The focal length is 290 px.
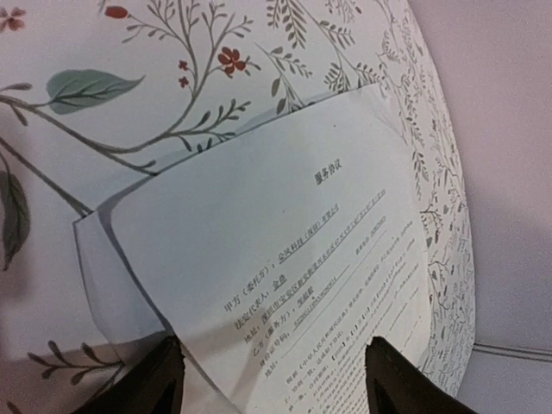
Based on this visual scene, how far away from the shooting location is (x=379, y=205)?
0.637 ft

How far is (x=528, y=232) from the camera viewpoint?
39.3cm

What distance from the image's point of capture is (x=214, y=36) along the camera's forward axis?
10.6cm

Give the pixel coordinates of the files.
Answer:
(285, 260)

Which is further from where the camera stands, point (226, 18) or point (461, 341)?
point (461, 341)

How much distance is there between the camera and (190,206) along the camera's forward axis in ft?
0.33

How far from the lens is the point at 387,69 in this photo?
21.4 centimetres

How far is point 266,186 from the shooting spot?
0.12 m

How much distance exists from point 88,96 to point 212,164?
5.1 centimetres

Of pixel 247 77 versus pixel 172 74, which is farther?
pixel 247 77

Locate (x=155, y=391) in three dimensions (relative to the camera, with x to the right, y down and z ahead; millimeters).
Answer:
(-34, 54, 68)

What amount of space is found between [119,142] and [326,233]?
10.9 centimetres

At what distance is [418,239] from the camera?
0.820 ft

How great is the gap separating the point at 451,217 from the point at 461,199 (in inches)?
2.81

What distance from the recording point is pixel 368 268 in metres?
0.19

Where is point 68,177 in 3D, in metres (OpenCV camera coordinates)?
(-0.061, -0.008, 0.073)

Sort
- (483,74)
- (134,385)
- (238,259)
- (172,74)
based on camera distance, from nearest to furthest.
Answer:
(134,385) < (172,74) < (238,259) < (483,74)

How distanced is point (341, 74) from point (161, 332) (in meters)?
0.17
